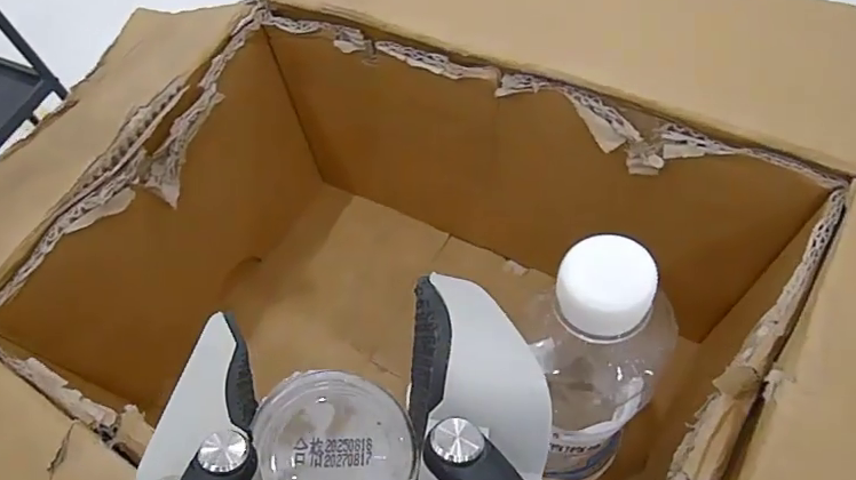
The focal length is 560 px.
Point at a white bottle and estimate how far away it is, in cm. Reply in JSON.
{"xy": [600, 334], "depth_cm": 17.9}
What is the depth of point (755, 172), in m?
0.222
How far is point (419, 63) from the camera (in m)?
0.284
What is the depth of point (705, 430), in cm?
18.4
